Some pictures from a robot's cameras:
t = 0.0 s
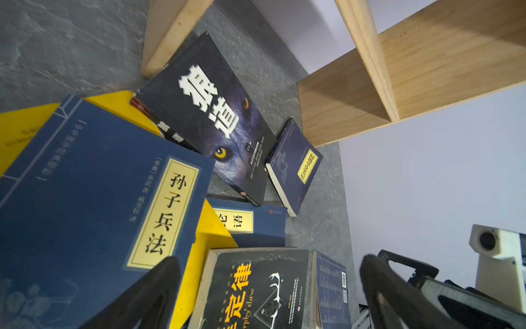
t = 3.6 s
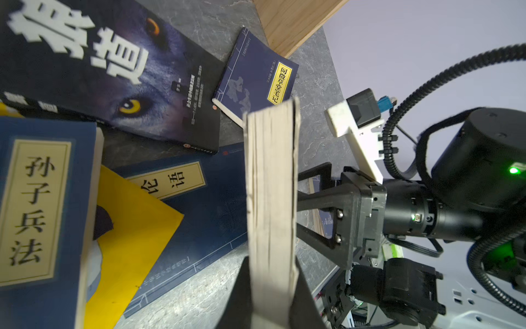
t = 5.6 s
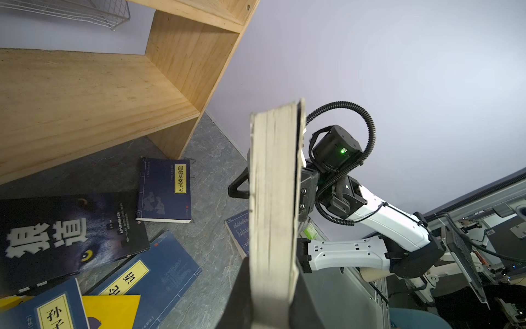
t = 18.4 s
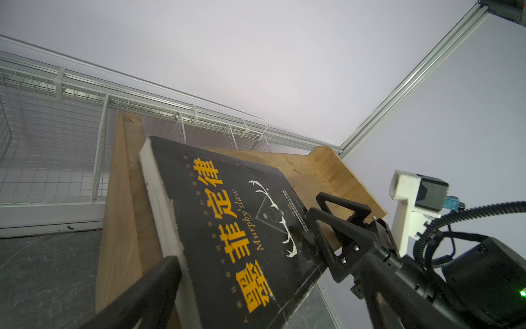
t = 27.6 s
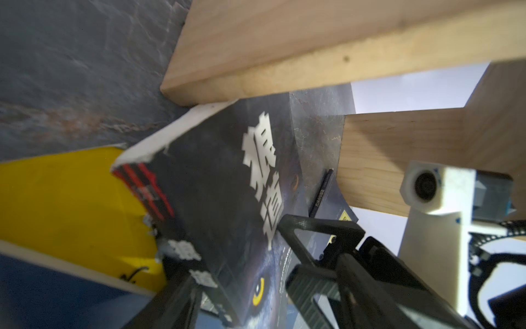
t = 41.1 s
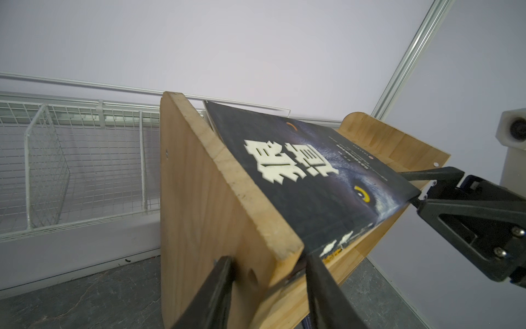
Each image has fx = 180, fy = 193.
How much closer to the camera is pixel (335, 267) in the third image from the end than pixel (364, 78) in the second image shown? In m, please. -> 0.356 meters
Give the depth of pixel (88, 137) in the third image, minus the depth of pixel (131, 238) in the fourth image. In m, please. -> 0.165 meters
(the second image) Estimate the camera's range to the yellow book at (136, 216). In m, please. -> 0.178 meters
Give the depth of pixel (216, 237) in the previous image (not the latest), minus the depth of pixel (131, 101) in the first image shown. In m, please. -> -0.107 meters
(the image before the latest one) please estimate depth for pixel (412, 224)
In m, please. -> 0.154 meters
